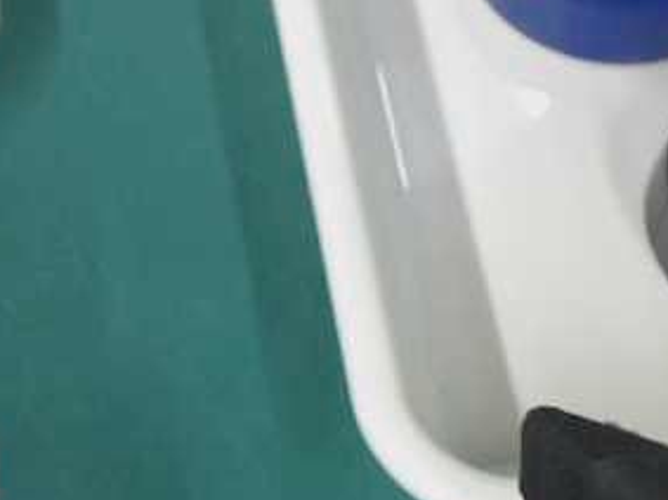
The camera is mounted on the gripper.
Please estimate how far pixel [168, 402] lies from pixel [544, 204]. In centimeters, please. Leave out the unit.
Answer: 10.1
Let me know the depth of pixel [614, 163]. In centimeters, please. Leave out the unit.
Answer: 37.0
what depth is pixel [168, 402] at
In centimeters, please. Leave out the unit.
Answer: 33.0
